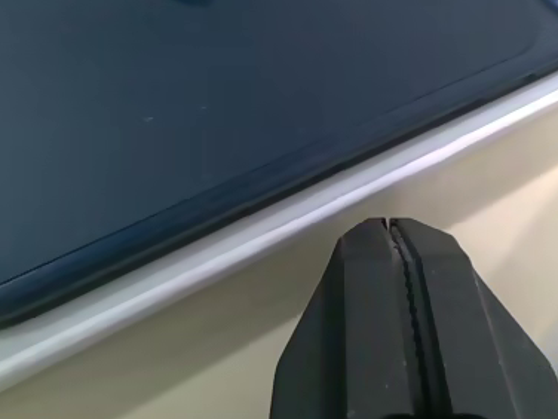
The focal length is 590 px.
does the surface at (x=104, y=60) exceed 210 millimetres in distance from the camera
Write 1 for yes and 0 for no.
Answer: 0
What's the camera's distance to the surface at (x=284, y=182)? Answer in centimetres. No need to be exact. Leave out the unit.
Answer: 9
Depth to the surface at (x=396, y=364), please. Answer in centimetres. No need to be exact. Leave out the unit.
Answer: 6
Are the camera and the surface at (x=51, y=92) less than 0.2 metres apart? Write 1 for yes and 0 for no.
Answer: 1
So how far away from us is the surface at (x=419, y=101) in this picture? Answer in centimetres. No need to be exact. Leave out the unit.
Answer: 10
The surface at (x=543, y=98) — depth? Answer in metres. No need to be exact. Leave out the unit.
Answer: 0.12
